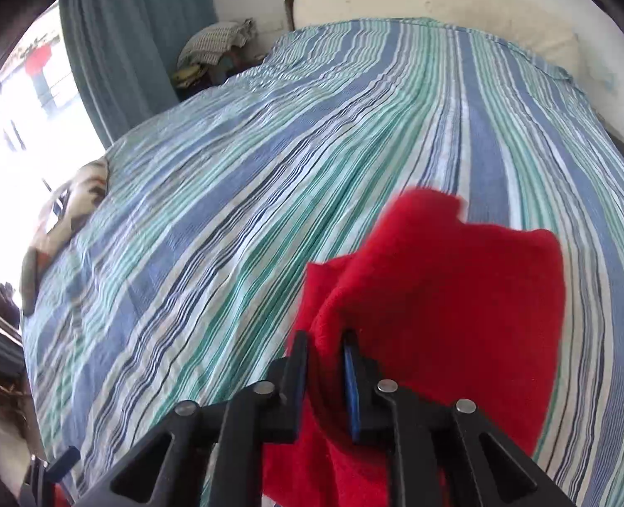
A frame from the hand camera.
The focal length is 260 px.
[INFO] the point at (x=201, y=167) distance to camera: 14.7 in
[INFO] sensor-to-red garment seen at (x=444, y=302) distance: 5.9 in
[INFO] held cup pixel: Held cup not visible
